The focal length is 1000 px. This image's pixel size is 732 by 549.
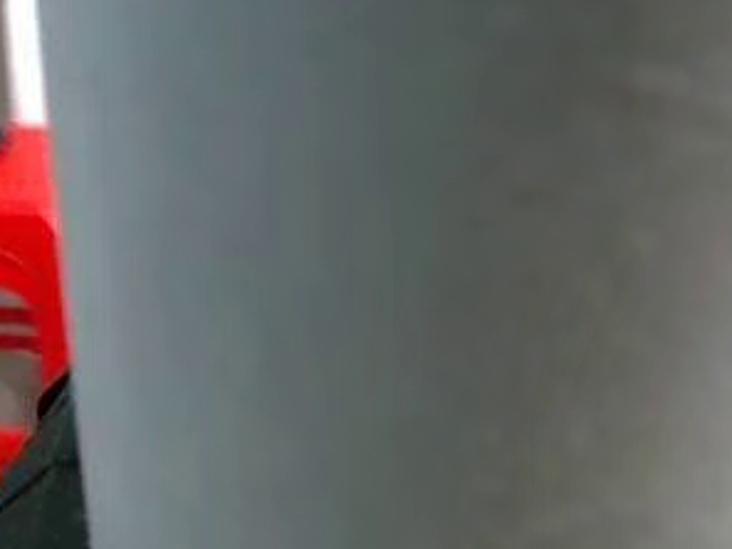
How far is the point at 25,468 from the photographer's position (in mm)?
80

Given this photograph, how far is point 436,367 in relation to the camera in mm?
47

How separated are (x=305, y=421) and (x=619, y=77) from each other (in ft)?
0.072

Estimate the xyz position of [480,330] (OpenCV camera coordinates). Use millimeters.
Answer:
(5, 2, 46)

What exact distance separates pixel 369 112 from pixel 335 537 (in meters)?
0.023

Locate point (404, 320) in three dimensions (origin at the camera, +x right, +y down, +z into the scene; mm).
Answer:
(2, 2, 46)

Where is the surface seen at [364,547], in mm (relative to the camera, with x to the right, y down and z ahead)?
(0, 14, 52)

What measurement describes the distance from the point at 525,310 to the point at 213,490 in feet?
0.066

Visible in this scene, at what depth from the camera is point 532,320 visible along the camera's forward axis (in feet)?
0.149

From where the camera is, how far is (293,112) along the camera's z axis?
43 mm

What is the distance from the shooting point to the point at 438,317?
0.046 meters

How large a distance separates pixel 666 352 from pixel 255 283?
0.74 inches

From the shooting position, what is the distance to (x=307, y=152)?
0.142 ft

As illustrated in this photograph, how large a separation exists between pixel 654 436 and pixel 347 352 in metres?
0.015

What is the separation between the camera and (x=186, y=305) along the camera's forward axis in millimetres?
50

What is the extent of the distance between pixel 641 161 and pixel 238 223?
0.018 meters

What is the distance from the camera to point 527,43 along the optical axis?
39 mm

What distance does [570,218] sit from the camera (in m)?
0.043
